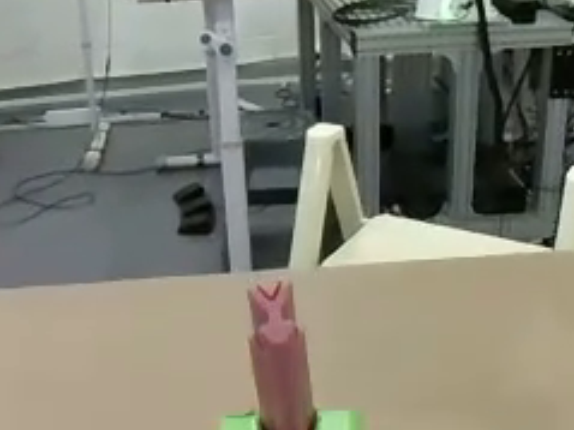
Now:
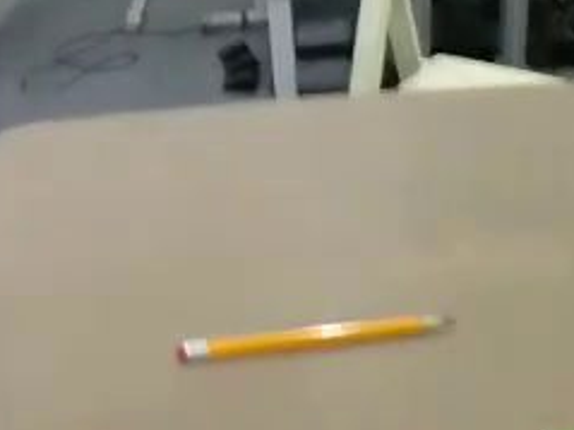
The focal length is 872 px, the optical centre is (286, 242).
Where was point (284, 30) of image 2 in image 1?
[237, 177]
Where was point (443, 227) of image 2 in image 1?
[362, 409]
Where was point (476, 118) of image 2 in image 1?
[402, 296]
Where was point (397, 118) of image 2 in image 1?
[325, 296]
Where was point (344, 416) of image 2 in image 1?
out of view
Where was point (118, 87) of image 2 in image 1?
[74, 228]
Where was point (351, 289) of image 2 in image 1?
out of view
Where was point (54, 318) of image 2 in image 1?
out of view
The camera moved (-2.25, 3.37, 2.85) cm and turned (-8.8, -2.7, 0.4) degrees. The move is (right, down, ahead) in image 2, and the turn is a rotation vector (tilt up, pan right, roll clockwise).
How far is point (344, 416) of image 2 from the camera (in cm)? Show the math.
Same point in image 1: out of view, so can't triangulate
Depth by eye ≈ 44.3 cm
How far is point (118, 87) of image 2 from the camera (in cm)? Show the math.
Same point in image 1: (74, 228)
Lens distortion: small
Without the rotation = (74, 228) rotated by (8.8, 2.7, -0.4) degrees = (114, 95)
Disparity in y = 95 - 87 = 8 px, too small to triangulate
Depth by eye ≈ 281.3 cm
